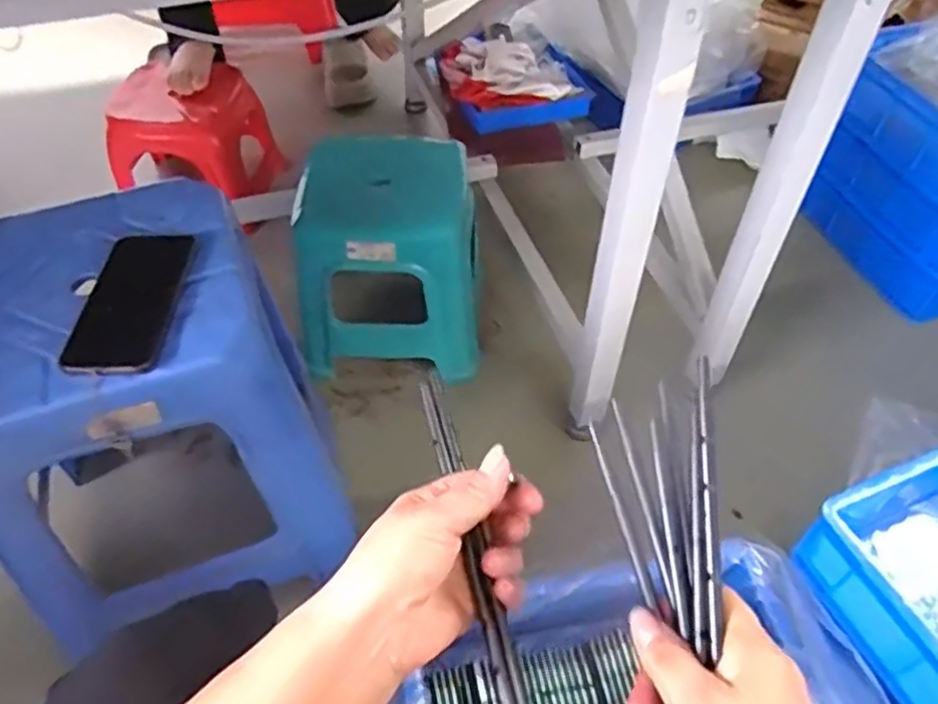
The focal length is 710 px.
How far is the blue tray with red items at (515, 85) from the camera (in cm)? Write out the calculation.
Endpoints: (449, 95), (578, 74)
Physical size: about 24.2 cm
Size in pixels = sqrt((578 - 449)^2 + (95 - 74)^2) = 131 px
Depth = focal length * physical size / size in pixels = 710 * 24.2 / 131 = 131.2 cm
